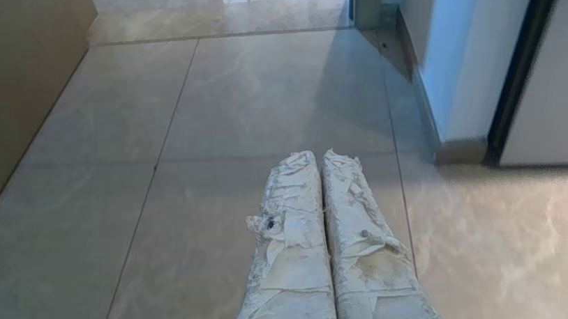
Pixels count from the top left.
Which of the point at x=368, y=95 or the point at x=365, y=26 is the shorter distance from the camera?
the point at x=368, y=95

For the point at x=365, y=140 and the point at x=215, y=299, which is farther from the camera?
the point at x=365, y=140

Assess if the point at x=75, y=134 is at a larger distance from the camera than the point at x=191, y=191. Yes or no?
yes

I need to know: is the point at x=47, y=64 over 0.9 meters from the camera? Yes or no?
yes

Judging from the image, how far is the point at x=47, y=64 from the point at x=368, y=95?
0.97 meters

